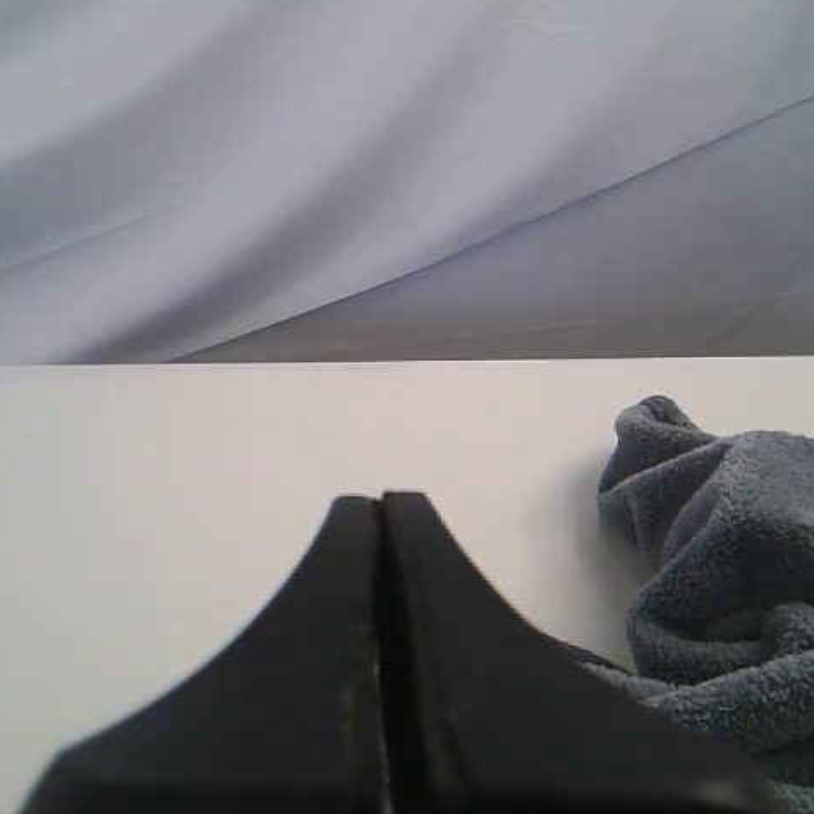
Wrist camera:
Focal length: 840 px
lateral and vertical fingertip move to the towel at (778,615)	right 14.3 cm and down 11.8 cm
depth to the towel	30.4 cm
